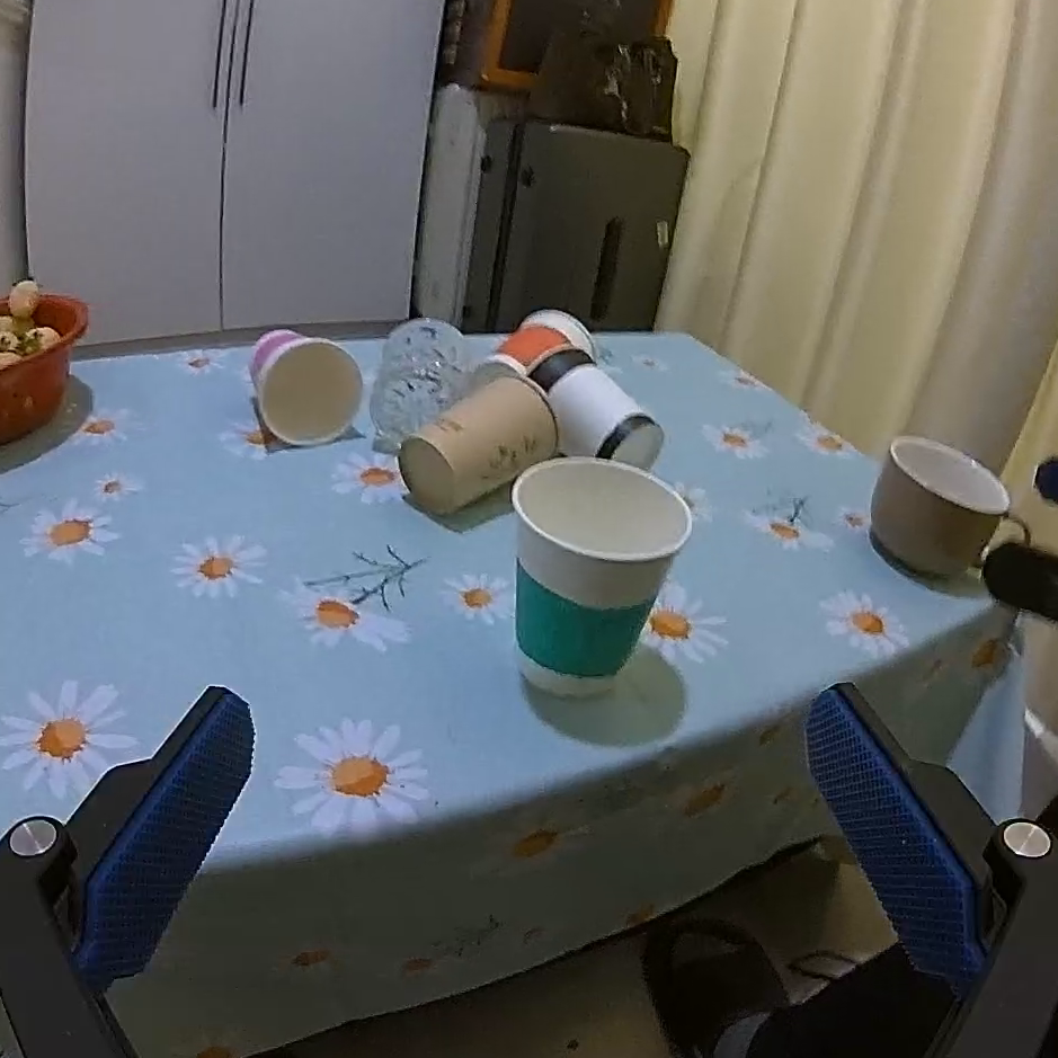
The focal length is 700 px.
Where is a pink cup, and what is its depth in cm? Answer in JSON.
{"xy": [308, 384], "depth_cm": 45.3}
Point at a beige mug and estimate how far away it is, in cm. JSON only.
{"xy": [940, 506], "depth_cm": 40.4}
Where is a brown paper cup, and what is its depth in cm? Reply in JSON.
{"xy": [464, 455], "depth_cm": 40.0}
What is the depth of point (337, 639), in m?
0.321
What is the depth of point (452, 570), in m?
0.380
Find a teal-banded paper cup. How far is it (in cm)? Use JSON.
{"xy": [577, 516], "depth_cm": 31.4}
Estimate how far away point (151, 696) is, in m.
0.267
